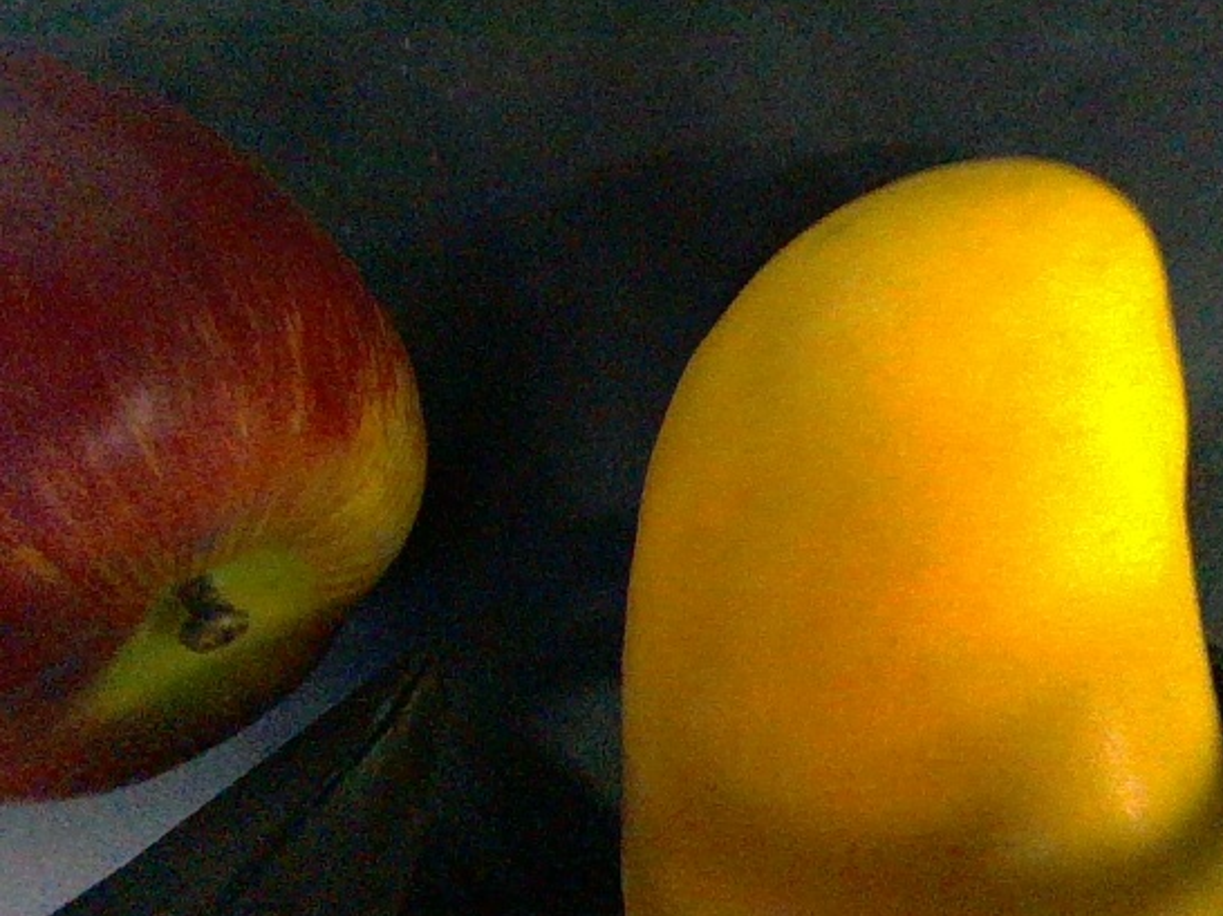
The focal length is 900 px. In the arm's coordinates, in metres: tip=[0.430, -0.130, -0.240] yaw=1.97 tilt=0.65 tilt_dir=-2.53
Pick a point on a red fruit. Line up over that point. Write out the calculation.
Red fruit: at (180, 433)
Where the gripper would land: (787, 664)
Error right in the image: about -0.051 m
Error up in the image: about 0.021 m
Image right, in the arm's axes = (cos(yaw), sin(yaw)) = (cos(1.97), sin(1.97)) = (-0.389, 0.921)
Image up, in the arm's axes = (-sin(yaw), cos(yaw)) = (-0.921, -0.389)
Move = error right * image right + error up * image up = -0.051 * (-0.389, 0.921) + 0.021 * (-0.921, -0.389) = (0.000, -0.055) m
Goal = tip + move = (0.430, -0.130) + (0.000, -0.055) = (0.430, -0.185) m
Distance to move = sqrt(0.000^2 + (-0.055)^2) = 0.055 m
Already lined up (within 0.02 m)? 0.055 >= 0.02, so no
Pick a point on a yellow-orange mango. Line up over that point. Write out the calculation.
Yellow-orange mango: at (930, 590)
Where the gripper would land: (787, 664)
Error right in the image: about 0.013 m
Error up in the image: about 0.008 m
Image right, in the arm's axes = (cos(yaw), sin(yaw)) = (cos(1.97), sin(1.97)) = (-0.389, 0.921)
Image up, in the arm's axes = (-sin(yaw), cos(yaw)) = (-0.921, -0.389)
Move = error right * image right + error up * image up = 0.013 * (-0.389, 0.921) + 0.008 * (-0.921, -0.389) = (-0.012, 0.009) m
Goal = tip + move = (0.430, -0.130) + (-0.012, 0.009) = (0.418, -0.121) m
Distance to move = sqrt((-0.012)^2 + 0.009^2) = 0.015 m
Already lined up (within 0.02 m)? 0.015 < 0.02, so yes
